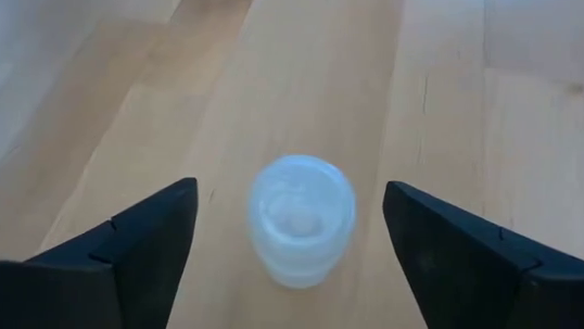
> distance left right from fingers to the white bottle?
Probably 0.2 cm to the right.
